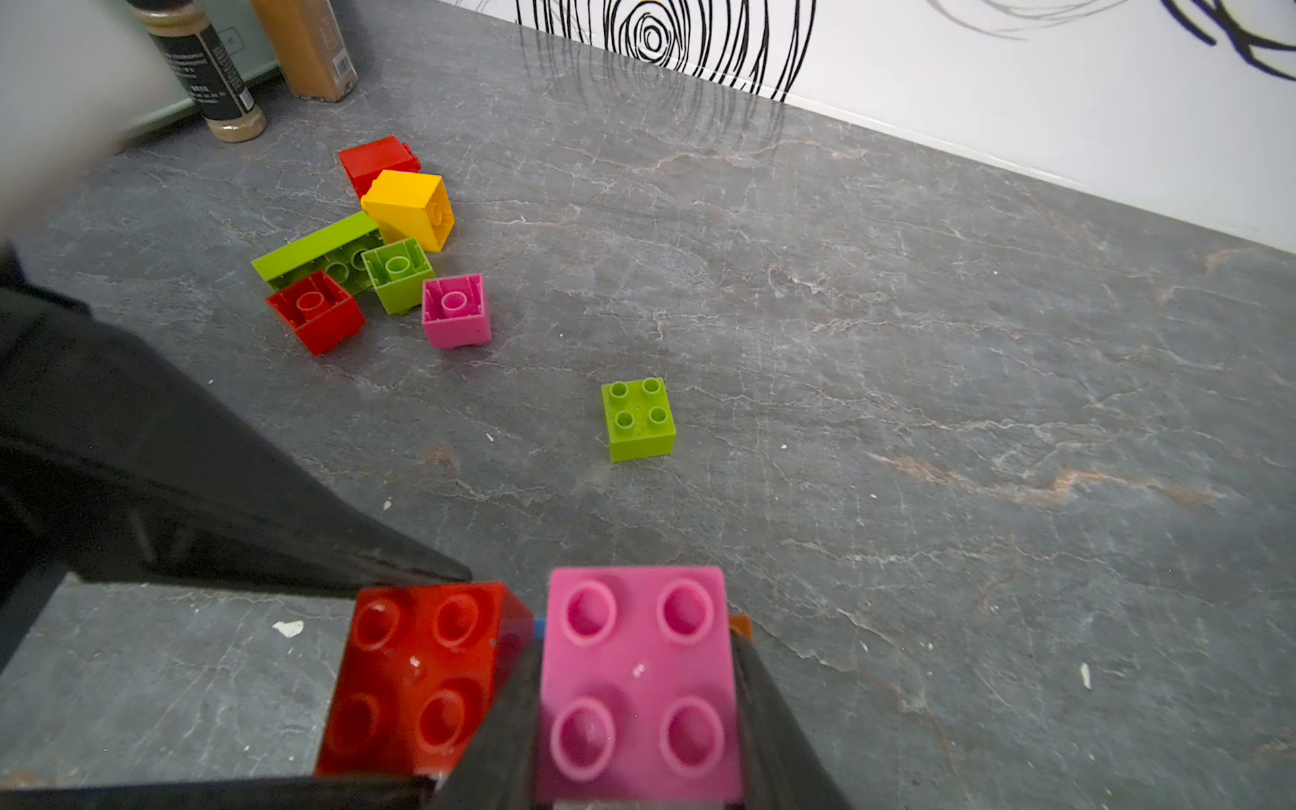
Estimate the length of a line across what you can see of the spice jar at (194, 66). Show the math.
Real size: about 3.8 cm
Opposite edges: (177, 78), (224, 46)
Apparent size = sqrt((224 - 177)^2 + (78 - 46)^2) = 57 px
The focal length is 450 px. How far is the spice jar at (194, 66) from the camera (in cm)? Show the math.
Depth = focal length * real size / apparent size = 450 * 3.8 / 57 = 30.0 cm
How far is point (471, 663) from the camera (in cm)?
9.1
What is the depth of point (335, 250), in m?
0.257
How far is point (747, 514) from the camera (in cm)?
21.5
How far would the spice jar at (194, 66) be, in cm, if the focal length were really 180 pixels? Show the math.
Depth = focal length * real size / apparent size = 180 * 3.8 / 57 = 12.0 cm
